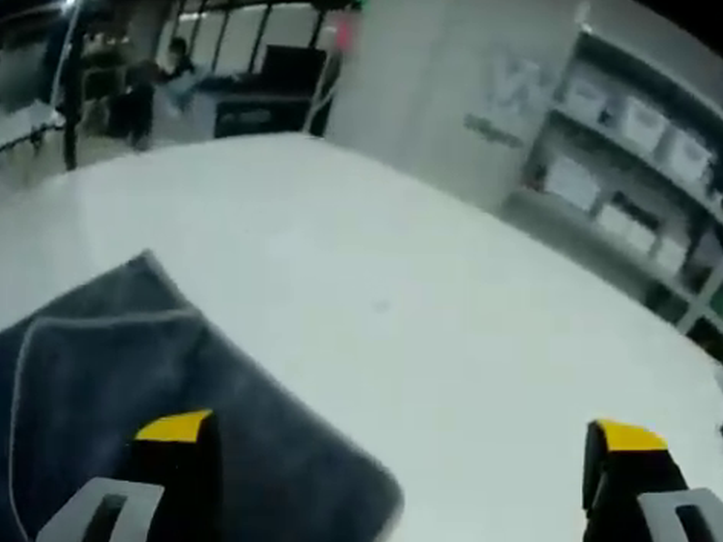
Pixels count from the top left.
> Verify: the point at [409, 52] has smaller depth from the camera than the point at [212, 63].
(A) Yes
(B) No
(A) Yes
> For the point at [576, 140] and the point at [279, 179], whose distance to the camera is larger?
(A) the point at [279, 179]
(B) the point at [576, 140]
(B) the point at [576, 140]
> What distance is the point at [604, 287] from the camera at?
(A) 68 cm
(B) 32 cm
(A) 68 cm
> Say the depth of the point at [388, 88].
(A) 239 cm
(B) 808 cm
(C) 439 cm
(A) 239 cm
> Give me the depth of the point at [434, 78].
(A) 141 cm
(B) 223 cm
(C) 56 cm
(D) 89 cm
(B) 223 cm
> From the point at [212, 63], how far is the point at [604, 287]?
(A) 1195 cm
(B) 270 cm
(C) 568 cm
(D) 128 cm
(C) 568 cm
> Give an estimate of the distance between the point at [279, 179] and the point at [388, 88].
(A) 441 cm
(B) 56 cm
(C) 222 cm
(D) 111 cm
(C) 222 cm
